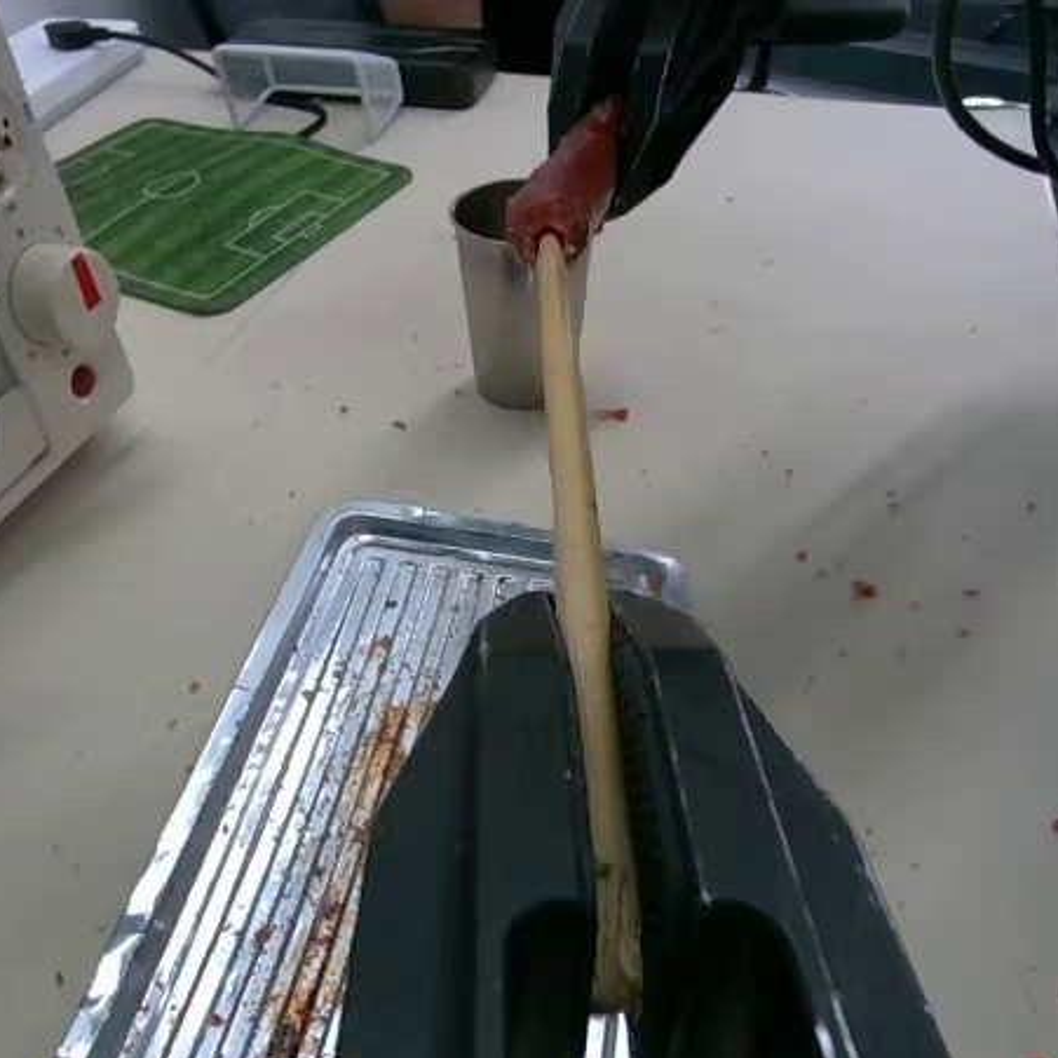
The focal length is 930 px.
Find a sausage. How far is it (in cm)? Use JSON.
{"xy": [566, 198], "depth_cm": 16.5}
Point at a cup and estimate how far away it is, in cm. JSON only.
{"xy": [498, 282], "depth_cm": 36.9}
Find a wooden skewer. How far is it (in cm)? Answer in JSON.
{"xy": [618, 979], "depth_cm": 6.7}
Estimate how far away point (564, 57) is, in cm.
19.2
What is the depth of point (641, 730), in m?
0.073
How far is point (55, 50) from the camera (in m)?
0.725
